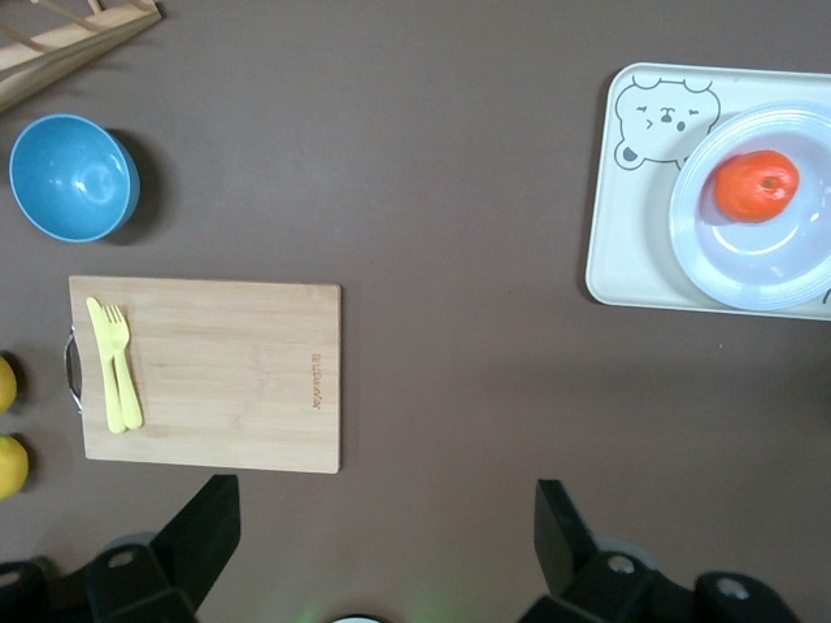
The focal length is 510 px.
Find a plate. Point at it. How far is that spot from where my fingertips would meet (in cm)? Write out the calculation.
Where the fingertips would meet: at (387, 507), depth: about 16.4 cm
Plate: at (771, 265), depth: about 58.1 cm
Ahead = object depth - fingertip depth = 58.1 - 16.4 = 41.7 cm
Right of the fingertips: about 42.1 cm
Down from the fingertips: about -12.2 cm
Distance = sqrt(ahead^2 + right^2 + down^2) = sqrt(41.7^2 + 42.1^2 + (-12.2)^2) = 60.5 cm
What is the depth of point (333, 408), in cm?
62.1
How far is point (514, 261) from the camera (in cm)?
59.5
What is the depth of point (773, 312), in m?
0.59
